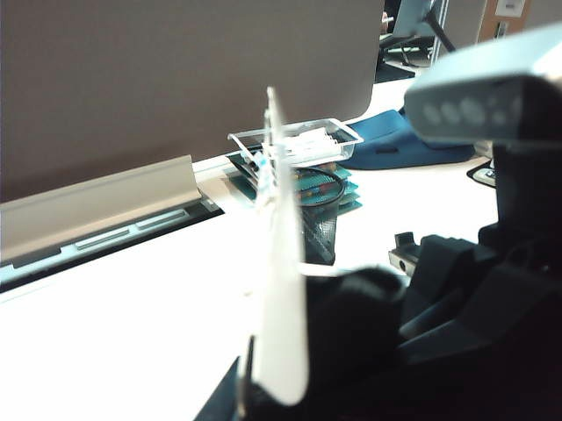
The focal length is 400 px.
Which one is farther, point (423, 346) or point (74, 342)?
point (74, 342)

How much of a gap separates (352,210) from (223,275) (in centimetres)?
21.6

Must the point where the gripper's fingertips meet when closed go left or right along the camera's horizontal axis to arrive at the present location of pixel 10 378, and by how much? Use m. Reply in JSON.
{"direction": "left", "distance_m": 0.233}

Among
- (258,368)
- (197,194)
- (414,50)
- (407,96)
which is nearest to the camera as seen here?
(258,368)

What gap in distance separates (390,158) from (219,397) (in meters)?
0.633

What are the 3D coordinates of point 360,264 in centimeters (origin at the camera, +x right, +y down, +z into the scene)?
(8.6, 6.3, 47.4)

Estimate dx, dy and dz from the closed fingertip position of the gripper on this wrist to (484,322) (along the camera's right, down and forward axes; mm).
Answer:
(72, -2, 34)

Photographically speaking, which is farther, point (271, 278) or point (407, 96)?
point (407, 96)

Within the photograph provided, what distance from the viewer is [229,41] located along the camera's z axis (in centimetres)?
58.7

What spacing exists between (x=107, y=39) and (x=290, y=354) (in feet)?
1.737

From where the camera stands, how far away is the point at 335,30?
69.0 cm

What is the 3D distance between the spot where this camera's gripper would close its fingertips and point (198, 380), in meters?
0.280

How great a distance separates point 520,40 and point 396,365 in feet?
0.339

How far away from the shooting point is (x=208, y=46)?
22.49 inches

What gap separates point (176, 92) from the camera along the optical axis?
576mm

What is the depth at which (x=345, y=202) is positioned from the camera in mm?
573

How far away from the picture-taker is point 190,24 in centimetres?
54.2

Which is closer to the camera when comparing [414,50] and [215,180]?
[215,180]

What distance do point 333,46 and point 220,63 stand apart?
221mm

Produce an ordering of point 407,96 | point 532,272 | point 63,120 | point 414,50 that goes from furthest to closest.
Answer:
point 414,50, point 63,120, point 407,96, point 532,272

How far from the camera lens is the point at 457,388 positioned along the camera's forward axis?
0.128m

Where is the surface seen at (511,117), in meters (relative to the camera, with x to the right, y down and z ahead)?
(0.065, -0.028, 0.116)

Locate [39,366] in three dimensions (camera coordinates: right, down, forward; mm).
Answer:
(-223, 138, 357)

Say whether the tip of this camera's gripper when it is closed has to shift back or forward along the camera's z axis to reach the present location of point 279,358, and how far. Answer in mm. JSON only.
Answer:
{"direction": "back", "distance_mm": 19}

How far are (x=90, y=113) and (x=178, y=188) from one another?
6.03 inches

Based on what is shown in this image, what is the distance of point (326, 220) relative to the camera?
442mm

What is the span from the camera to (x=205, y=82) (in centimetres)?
59.5
